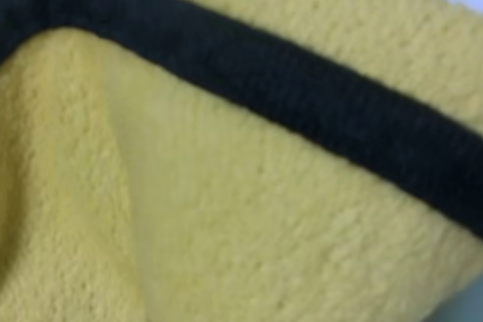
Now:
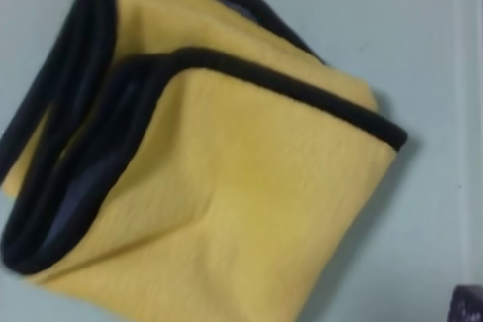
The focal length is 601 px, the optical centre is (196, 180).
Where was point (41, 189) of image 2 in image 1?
out of view
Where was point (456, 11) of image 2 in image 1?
out of view
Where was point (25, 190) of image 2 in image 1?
out of view
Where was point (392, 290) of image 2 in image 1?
out of view
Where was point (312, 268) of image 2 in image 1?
out of view
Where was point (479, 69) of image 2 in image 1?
out of view
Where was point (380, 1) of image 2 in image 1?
out of view
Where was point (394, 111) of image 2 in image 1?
out of view
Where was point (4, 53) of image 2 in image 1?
out of view
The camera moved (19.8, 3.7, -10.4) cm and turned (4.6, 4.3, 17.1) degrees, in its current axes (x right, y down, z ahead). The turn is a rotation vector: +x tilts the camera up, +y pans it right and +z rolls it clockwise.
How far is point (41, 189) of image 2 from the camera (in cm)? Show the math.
Match in image 1: out of view, so can't triangulate
Depth by eye ≈ 27.1 cm
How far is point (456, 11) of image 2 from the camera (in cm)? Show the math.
Match in image 1: out of view, so can't triangulate
Depth by eye ≈ 30.9 cm
